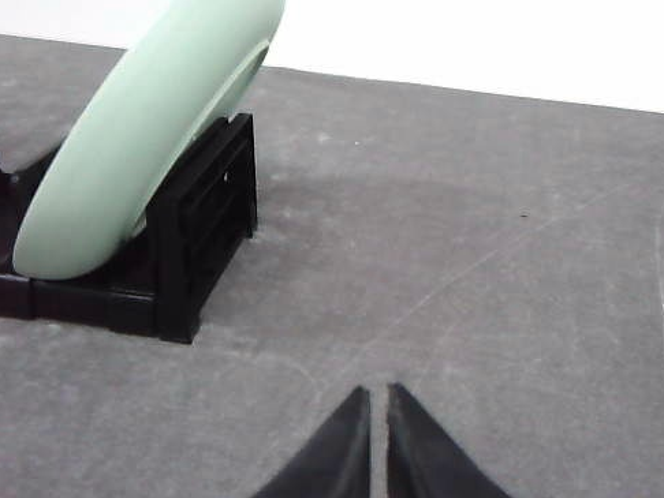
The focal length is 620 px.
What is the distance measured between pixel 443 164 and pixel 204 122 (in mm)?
278

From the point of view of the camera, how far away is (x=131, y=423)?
26.5cm

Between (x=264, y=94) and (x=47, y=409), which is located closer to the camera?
(x=47, y=409)

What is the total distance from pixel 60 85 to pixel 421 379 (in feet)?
1.599

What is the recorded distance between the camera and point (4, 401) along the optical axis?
0.273m

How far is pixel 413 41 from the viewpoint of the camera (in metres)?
0.664

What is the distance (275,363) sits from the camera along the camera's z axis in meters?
0.298

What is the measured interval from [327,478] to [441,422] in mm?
194

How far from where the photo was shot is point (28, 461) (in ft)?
0.813

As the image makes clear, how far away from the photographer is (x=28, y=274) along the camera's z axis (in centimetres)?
27.4

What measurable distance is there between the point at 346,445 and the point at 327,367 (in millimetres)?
201

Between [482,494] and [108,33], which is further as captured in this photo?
[108,33]

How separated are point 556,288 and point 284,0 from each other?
21.9cm

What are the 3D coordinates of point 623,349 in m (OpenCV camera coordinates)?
(0.153, 0.053, 0.314)

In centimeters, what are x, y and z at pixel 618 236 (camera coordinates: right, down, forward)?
(19.7, -0.9, 41.3)

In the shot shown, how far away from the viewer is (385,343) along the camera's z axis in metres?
0.313

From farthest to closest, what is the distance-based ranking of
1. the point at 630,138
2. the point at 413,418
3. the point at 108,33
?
the point at 108,33
the point at 630,138
the point at 413,418

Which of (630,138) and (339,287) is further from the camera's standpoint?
(630,138)

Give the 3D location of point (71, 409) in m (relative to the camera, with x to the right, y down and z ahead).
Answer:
(-0.109, 0.068, 0.270)

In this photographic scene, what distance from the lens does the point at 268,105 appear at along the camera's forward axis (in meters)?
0.599

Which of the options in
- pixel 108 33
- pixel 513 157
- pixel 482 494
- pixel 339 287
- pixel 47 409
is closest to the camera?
pixel 482 494

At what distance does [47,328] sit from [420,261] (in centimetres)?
20.6

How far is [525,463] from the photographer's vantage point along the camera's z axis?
9.91 inches
